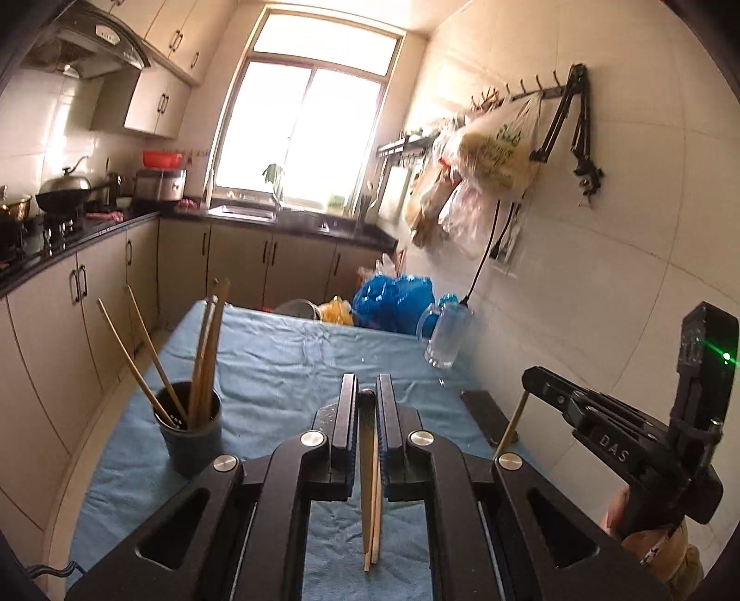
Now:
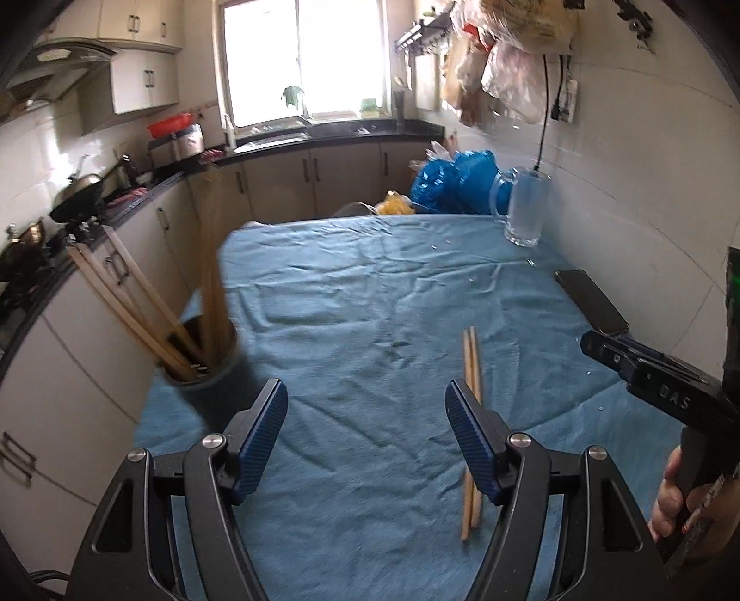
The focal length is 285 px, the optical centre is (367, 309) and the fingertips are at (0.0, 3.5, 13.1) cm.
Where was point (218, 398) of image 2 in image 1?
[188, 447]
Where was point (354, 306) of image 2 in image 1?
[293, 398]
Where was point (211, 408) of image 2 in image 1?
[177, 454]
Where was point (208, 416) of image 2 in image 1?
[174, 459]
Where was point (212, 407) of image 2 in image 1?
[178, 453]
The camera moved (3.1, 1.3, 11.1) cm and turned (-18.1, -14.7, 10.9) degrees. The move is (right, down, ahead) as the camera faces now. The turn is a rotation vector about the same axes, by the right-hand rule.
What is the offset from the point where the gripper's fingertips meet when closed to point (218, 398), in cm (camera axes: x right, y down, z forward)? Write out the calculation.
Same point in image 1: (188, 447)
Lens distortion: too large to triangulate
Depth by eye ≈ 19.0 cm
Right of the camera ≈ -11.5 cm
Down from the camera ≈ 6.8 cm
Offset = (right, down, depth) - fingertips = (-11.5, 6.8, 19.0) - (0.0, 3.5, 13.1) = (-11.5, 3.3, 5.9) cm
If I closed now, would that point be between the fingertips? no
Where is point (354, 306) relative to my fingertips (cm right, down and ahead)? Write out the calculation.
Same point in image 1: (293, 398)
Lens distortion: too large to triangulate
Depth by eye ≈ 38.1 cm
Right of the camera = (x - centre x) * depth / focal length = (354 - 367) * 38.1 / 285 = -1.7 cm
Down from the camera = (y - centre y) * depth / focal length = (306 - 309) * 38.1 / 285 = -0.4 cm
Offset = (right, down, depth) - fingertips = (-1.7, -0.4, 38.1) - (0.0, 3.5, 13.1) = (-1.7, -3.9, 25.0) cm
If I closed now, would that point be between the fingertips? no
